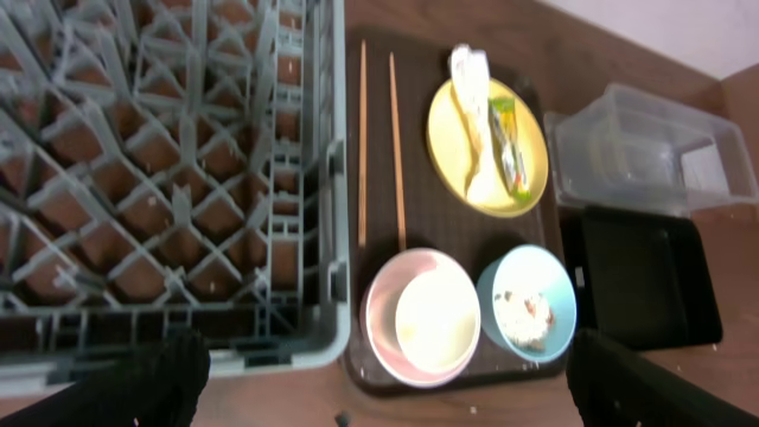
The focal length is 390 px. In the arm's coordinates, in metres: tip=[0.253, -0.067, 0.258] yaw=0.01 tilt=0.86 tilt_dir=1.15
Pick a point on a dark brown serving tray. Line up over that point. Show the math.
Dark brown serving tray: pixel (476, 236)
Where the gripper would land: (244, 337)
Offset right in the picture ≈ 0.250 m
Offset up in the picture ≈ 0.116 m
Picture right, in the arm's axes = (cos(yaw), sin(yaw)) = (cos(0.01), sin(0.01)) = (1.000, 0.010)
Picture up, in the arm's axes = (-sin(yaw), cos(yaw)) = (-0.010, 1.000)
Move = offset right × picture right + offset up × picture up = 0.250 × (1.000, 0.010) + 0.116 × (-0.010, 1.000) = (0.249, 0.119) m
Goal = tip + move = (0.253, -0.067) + (0.249, 0.119) = (0.502, 0.052) m
Length of the move = √(0.249² + 0.119²) = 0.276 m
Lined up to begin with (within 0.02 m)? 0.276 ≥ 0.02, so no
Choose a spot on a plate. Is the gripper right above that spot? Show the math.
Plate: pixel (452, 152)
Where the gripper would land: (244, 337)
Offset right in the picture ≈ 0.219 m
Offset up in the picture ≈ 0.216 m
Picture right, in the arm's axes = (cos(yaw), sin(yaw)) = (cos(0.01), sin(0.01)) = (1.000, 0.010)
Picture up, in the arm's axes = (-sin(yaw), cos(yaw)) = (-0.010, 1.000)
Move = offset right × picture right + offset up × picture up = 0.219 × (1.000, 0.010) + 0.216 × (-0.010, 1.000) = (0.217, 0.218) m
Goal = tip + move = (0.253, -0.067) + (0.217, 0.218) = (0.470, 0.151) m
Length of the move = √(0.217² + 0.218²) = 0.308 m
Lined up (within 0.02 m)? 0.308 ≥ 0.02, so no
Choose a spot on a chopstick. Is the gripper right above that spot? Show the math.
Chopstick: pixel (394, 96)
Where the gripper would land: (244, 337)
Offset right in the picture ≈ 0.139 m
Offset up in the picture ≈ 0.268 m
Picture right, in the arm's axes = (cos(yaw), sin(yaw)) = (cos(0.01), sin(0.01)) = (1.000, 0.010)
Picture up, in the arm's axes = (-sin(yaw), cos(yaw)) = (-0.010, 1.000)
Move = offset right × picture right + offset up × picture up = 0.139 × (1.000, 0.010) + 0.268 × (-0.010, 1.000) = (0.136, 0.269) m
Goal = tip + move = (0.253, -0.067) + (0.136, 0.269) = (0.389, 0.202) m
Length of the move = √(0.136² + 0.269²) = 0.301 m
Lined up (within 0.02 m)? 0.301 ≥ 0.02, so no
